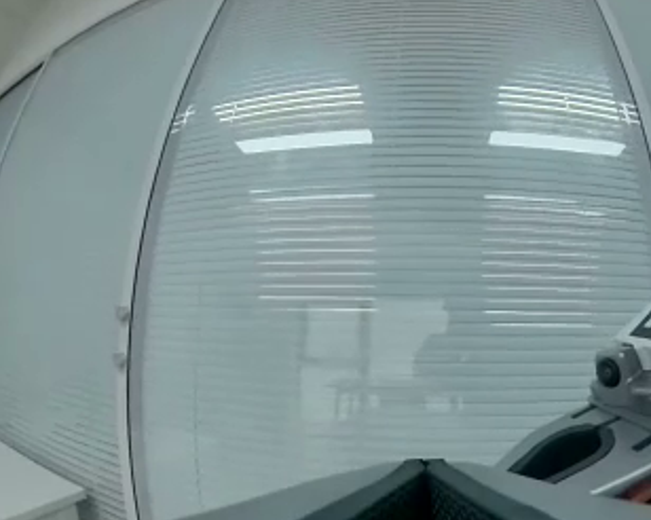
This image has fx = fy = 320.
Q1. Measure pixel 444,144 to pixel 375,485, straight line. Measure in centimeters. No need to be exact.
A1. About 62 centimeters.

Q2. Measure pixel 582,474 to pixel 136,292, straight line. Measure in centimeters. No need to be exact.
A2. About 80 centimeters.

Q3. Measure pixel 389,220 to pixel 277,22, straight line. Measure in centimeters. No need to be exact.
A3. About 69 centimeters.

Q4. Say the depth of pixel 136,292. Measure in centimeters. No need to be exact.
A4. Depth: 70 centimeters.

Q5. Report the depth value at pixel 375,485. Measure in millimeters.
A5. 78 millimeters.

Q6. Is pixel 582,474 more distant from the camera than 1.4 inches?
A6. yes

